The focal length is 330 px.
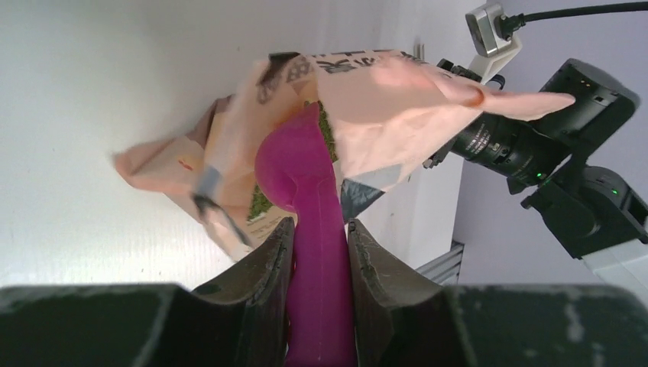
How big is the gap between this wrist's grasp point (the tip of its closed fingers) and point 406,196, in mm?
436

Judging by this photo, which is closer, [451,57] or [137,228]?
[137,228]

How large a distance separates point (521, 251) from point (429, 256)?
20.5 centimetres

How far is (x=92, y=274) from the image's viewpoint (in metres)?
0.26

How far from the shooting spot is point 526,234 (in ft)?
2.25

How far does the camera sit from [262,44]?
32.2 cm

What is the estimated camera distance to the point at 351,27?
1.313 ft

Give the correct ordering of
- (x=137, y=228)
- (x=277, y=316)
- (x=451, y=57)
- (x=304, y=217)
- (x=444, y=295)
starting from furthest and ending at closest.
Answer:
(x=451, y=57)
(x=137, y=228)
(x=304, y=217)
(x=277, y=316)
(x=444, y=295)

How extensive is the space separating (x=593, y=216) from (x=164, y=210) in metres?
0.37

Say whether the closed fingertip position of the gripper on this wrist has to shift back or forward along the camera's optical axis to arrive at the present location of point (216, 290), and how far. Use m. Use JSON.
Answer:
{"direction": "back", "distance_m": 0.078}

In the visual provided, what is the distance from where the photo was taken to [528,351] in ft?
0.10

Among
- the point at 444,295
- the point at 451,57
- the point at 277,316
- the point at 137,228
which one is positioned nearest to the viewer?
the point at 444,295

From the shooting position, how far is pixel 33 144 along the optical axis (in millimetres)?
219

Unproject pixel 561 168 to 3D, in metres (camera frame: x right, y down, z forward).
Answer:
(0.218, -0.015, 0.301)

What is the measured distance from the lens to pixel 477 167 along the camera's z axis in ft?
2.42

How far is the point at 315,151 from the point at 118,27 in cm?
20.0

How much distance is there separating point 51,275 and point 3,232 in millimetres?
44

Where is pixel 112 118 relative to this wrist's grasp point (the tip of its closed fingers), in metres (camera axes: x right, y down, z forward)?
(-0.160, -0.069, 0.098)

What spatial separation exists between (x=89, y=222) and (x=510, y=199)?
2.396 feet

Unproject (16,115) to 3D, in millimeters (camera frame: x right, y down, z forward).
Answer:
(-200, -45, 211)

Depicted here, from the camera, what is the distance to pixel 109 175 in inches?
9.96

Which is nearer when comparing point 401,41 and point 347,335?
point 347,335

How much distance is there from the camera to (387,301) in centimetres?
5.8

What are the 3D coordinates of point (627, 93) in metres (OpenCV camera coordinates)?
(0.245, -0.074, 0.264)

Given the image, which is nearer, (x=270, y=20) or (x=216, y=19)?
(x=216, y=19)

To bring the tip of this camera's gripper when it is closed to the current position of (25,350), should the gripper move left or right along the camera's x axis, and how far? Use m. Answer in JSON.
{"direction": "left", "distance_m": 0.026}

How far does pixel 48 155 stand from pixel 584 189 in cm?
42.4
